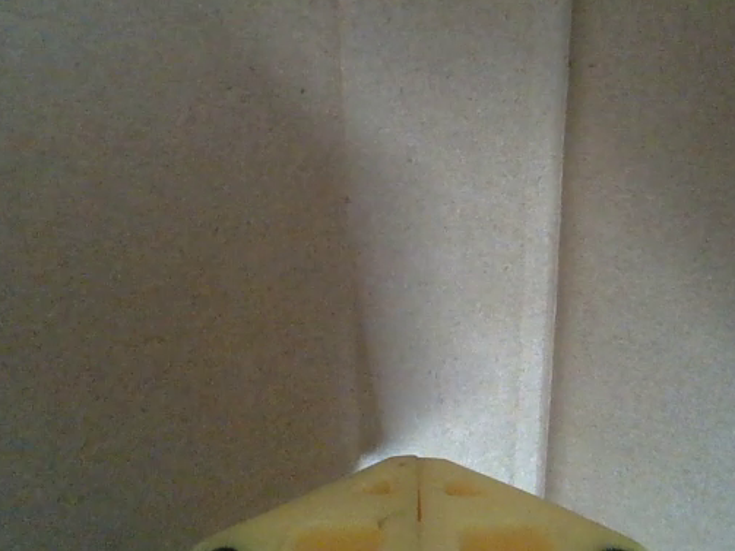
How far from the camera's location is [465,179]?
9.9 centimetres

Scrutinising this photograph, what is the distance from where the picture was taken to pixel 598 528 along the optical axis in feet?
0.221

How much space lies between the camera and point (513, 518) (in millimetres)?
71

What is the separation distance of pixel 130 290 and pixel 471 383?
0.061 metres

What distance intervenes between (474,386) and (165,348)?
56mm

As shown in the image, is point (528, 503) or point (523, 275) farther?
point (523, 275)

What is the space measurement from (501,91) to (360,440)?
64mm

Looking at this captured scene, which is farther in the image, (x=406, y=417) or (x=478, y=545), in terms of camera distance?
(x=406, y=417)

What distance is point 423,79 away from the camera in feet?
0.299

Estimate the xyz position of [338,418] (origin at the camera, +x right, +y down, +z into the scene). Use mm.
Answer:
(-5, 24, 95)

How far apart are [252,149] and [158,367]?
3.3cm

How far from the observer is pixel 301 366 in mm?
91

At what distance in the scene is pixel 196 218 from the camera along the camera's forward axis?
0.079m

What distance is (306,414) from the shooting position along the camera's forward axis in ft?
0.303

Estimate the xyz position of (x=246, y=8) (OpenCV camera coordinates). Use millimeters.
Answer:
(-16, -36, 78)

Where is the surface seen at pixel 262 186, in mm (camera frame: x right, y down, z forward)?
(-15, -13, 83)

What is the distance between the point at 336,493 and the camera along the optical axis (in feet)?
0.257

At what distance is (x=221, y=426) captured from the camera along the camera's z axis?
0.087 m

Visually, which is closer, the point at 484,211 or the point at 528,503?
the point at 528,503

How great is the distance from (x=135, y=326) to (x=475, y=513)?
0.051 metres

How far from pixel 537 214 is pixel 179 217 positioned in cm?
6.2
